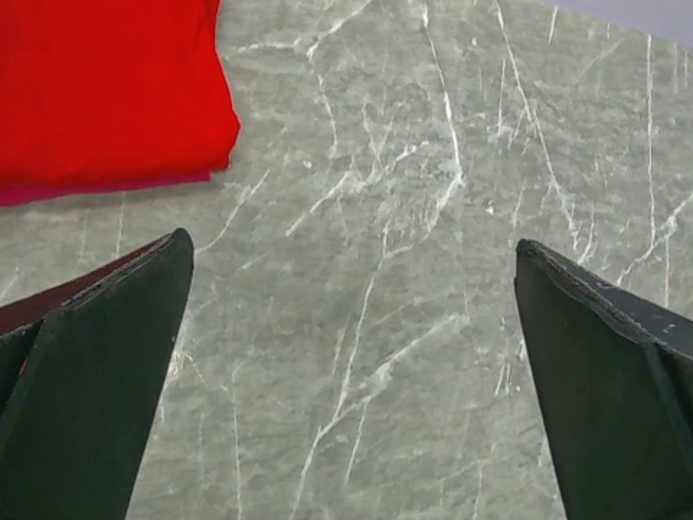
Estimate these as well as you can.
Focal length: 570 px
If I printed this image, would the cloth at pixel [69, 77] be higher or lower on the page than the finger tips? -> Higher.
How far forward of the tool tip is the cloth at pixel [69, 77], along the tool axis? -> About 0.209 meters.
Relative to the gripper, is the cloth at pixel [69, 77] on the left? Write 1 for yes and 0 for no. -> 1
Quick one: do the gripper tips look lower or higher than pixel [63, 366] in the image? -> Higher.
